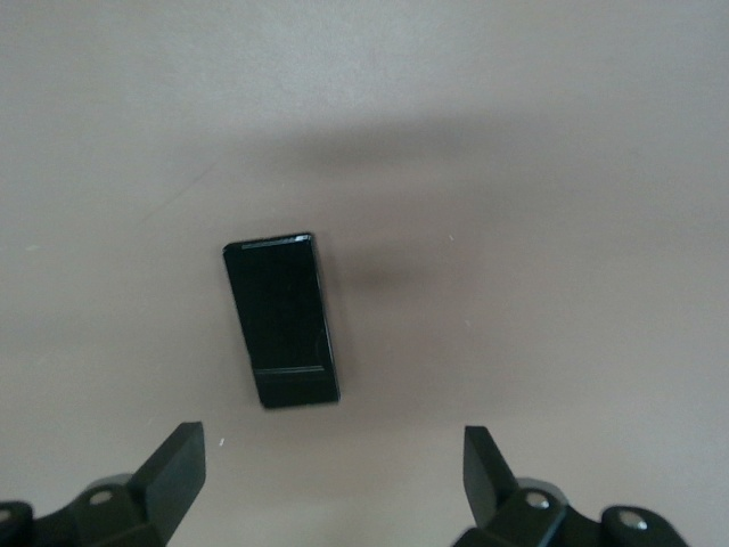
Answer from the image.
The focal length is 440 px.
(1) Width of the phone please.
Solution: About 2.8 inches across.
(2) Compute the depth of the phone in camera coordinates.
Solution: Looks like 13.7 inches.
